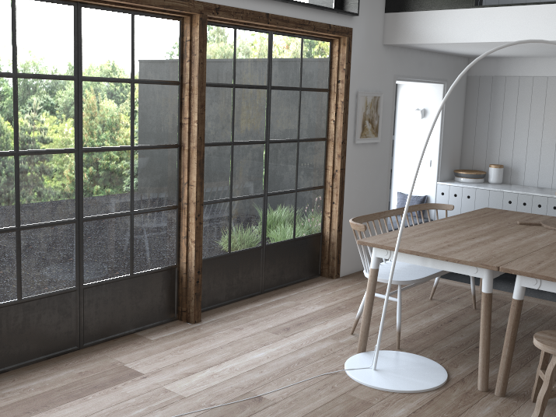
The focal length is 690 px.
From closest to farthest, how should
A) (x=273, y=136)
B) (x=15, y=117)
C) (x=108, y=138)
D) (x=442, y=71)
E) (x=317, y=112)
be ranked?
(x=15, y=117) < (x=108, y=138) < (x=273, y=136) < (x=317, y=112) < (x=442, y=71)

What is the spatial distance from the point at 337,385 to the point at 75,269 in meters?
1.76

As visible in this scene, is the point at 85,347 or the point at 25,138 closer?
the point at 25,138

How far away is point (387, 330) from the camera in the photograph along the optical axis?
4.96 metres

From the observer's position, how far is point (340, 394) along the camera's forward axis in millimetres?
3862

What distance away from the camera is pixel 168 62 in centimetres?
464

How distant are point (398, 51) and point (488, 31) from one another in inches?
42.5

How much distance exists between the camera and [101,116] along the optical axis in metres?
4.28

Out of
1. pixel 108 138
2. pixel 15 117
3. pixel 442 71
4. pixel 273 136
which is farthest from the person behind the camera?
pixel 442 71

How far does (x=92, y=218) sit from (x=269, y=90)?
1881 millimetres

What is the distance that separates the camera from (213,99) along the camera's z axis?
502 cm

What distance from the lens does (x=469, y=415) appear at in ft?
12.0

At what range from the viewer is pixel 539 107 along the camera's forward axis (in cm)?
743

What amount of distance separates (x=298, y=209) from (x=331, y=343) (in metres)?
1.62

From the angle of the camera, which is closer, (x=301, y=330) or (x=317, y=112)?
(x=301, y=330)

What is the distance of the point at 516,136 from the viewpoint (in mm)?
7615

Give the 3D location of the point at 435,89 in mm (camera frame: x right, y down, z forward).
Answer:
(1739, -1311, 7572)

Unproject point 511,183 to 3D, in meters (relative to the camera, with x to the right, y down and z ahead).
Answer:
(2.62, -0.28, 7.71)

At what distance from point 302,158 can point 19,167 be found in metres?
2.64

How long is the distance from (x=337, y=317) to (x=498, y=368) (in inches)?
51.1

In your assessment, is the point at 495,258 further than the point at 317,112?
No

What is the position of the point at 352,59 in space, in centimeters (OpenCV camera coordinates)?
(66, -132, 607)

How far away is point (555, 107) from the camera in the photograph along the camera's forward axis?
24.0ft
